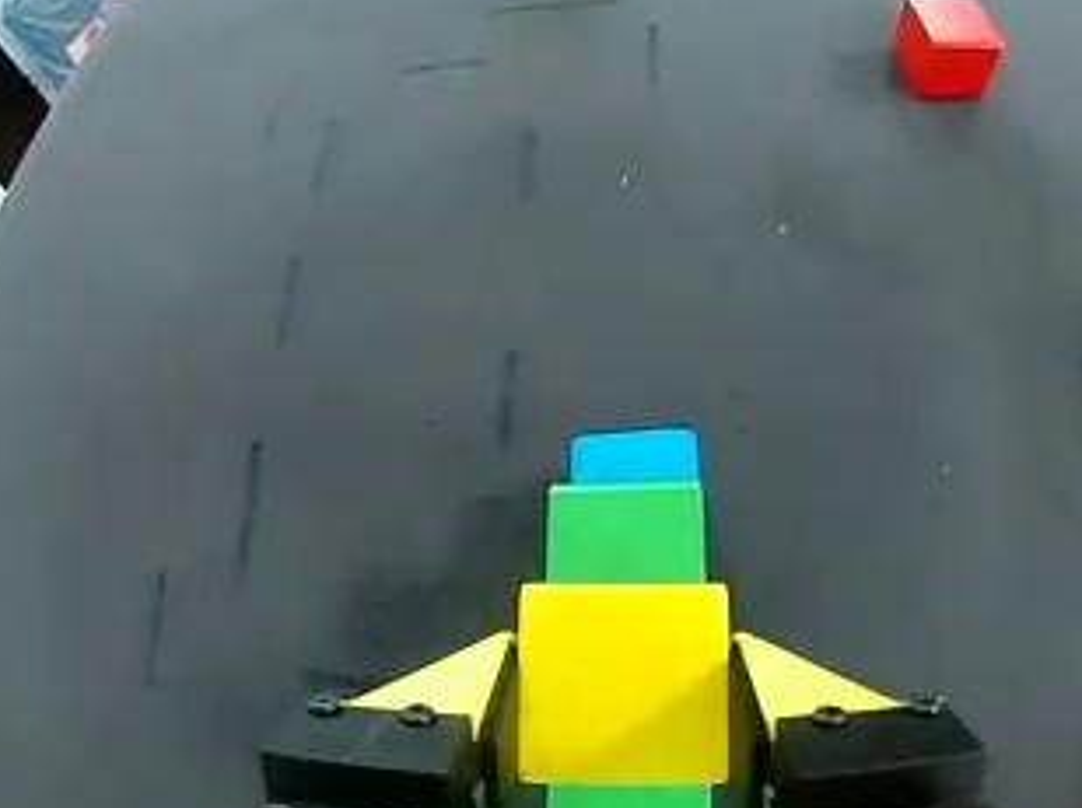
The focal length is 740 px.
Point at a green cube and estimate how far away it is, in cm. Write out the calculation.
Location: (614, 533)
Endpoints: (548, 533), (705, 533)
Size in the image = 705 - 548 = 157 px
Real size ≈ 3.0 cm
Distance from the camera = focal length × real size / size in the image = 740 × 3.0 / 157 = 14.1 cm
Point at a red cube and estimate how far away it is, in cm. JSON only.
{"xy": [950, 50], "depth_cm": 23.2}
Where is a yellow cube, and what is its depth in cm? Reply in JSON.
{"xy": [625, 662], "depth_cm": 9.9}
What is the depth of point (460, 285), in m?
0.237
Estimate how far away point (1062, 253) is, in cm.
22.4
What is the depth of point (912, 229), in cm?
23.2
